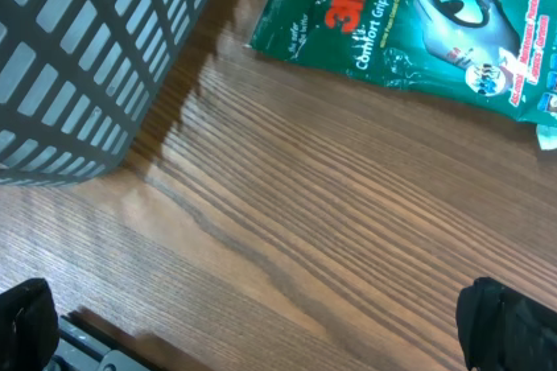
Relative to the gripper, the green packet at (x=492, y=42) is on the right.
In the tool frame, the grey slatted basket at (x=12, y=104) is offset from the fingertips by 4.3 in to the left, 0.3 in up and 4.2 in forward.
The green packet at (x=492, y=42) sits 14.4 in from the camera.
